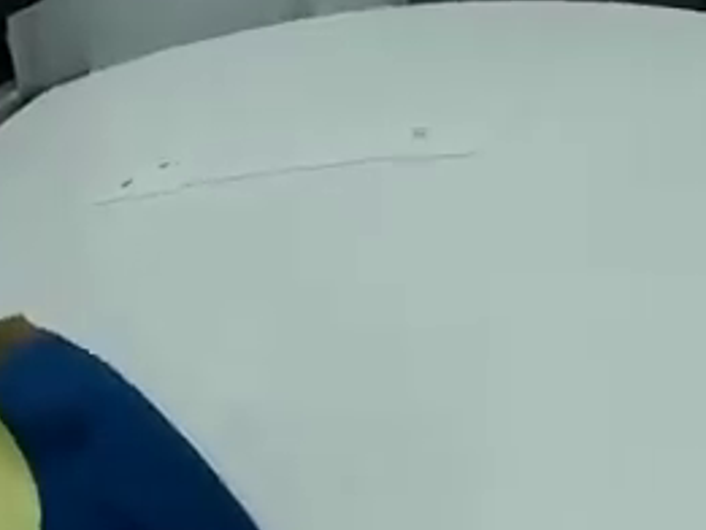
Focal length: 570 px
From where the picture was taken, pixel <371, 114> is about 18.3 inches away.
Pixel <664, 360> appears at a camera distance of 8.2 inches.
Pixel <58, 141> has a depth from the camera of 24.7 inches.
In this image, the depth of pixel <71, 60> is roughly 79.8 inches.
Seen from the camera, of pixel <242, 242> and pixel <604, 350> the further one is pixel <242, 242>.
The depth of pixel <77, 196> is 17.9 inches.
